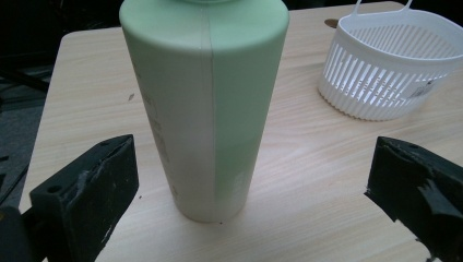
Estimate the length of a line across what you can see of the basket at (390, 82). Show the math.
Real span ≈ 13.9 cm
Edge pixels: (335, 34), (436, 87)
Span in pixels = √((436 - 335)² + (87 - 34)²) = 114 px
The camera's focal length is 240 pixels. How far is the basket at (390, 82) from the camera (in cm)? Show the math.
Distance from the camera = focal length · real span / span in pixels = 240 · 13.9 / 114 = 29.3 cm
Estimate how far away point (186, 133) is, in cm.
12.5
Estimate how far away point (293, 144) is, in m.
0.292
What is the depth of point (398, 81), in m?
0.269
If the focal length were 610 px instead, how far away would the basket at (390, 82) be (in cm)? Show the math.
Distance from the camera = focal length · real span / span in pixels = 610 · 13.9 / 114 = 74.4 cm
